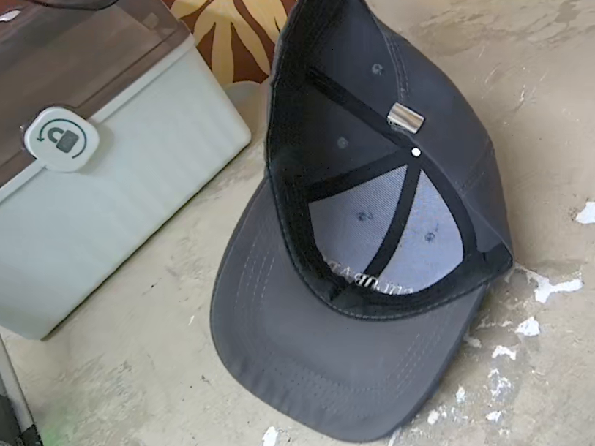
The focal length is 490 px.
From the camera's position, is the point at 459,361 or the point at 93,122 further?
the point at 93,122

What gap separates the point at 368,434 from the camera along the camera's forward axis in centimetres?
30.7

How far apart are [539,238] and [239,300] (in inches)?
8.83

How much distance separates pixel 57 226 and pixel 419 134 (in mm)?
395

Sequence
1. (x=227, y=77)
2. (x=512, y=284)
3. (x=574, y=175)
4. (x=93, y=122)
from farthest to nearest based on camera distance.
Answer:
(x=227, y=77) > (x=93, y=122) > (x=574, y=175) > (x=512, y=284)

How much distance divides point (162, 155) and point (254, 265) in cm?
25.8

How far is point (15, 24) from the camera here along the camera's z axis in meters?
0.55

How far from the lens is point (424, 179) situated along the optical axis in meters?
0.34

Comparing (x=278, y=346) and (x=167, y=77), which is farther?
(x=167, y=77)

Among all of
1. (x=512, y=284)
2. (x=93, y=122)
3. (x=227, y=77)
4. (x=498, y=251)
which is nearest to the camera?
(x=498, y=251)

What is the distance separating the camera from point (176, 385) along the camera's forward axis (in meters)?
0.45

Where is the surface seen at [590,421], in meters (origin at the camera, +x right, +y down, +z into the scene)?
(0.159, 0.103, 0.238)

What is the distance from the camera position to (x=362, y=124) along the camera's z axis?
358 mm

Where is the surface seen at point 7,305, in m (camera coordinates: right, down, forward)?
(-0.263, 0.075, 0.573)

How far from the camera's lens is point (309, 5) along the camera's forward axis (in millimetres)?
347

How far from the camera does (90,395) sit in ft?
1.64

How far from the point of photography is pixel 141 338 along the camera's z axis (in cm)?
51.5

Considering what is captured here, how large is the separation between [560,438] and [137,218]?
490mm

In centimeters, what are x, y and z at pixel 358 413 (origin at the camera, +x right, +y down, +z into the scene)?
(4.0, 11.3, 31.5)

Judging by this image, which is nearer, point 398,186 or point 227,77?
point 398,186

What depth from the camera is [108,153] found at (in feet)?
1.87

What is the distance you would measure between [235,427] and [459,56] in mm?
429

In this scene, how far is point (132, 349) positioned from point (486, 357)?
1.107 ft
